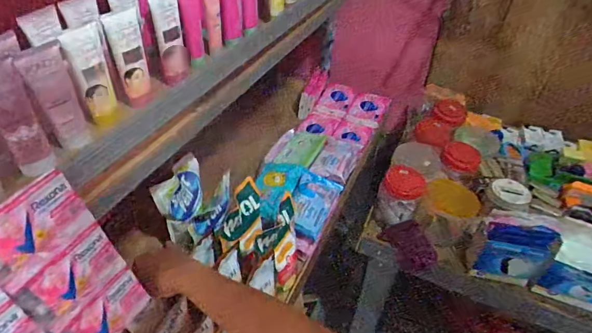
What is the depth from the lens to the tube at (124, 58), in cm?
59.1
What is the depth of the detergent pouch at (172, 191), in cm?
83.9
